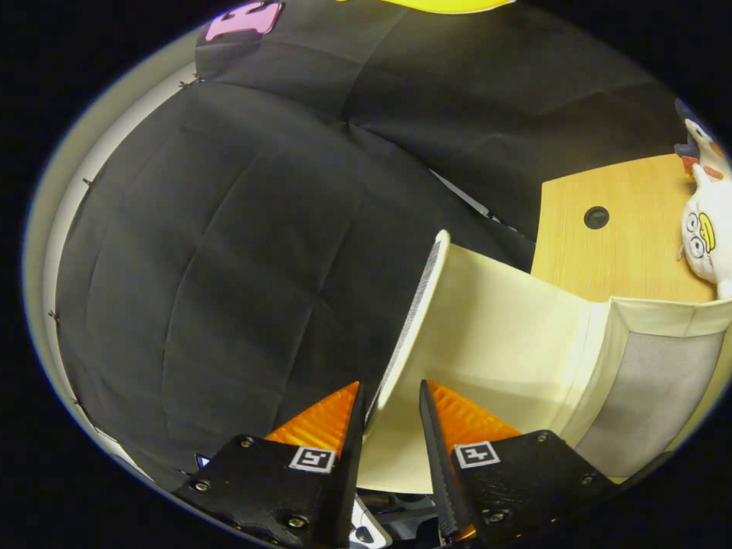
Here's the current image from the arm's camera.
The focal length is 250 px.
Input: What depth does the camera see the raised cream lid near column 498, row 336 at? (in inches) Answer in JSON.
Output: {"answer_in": 5.9}
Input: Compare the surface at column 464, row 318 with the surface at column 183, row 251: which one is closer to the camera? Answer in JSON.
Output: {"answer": "surface at column 464, row 318"}
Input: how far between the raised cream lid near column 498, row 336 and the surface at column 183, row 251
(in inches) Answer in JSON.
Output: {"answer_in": 29.0}
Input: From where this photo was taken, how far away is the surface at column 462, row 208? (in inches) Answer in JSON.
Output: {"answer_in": 31.7}
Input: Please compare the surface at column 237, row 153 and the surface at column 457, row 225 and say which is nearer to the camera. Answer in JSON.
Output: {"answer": "surface at column 237, row 153"}
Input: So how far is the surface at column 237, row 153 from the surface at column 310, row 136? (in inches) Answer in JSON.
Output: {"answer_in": 9.4}
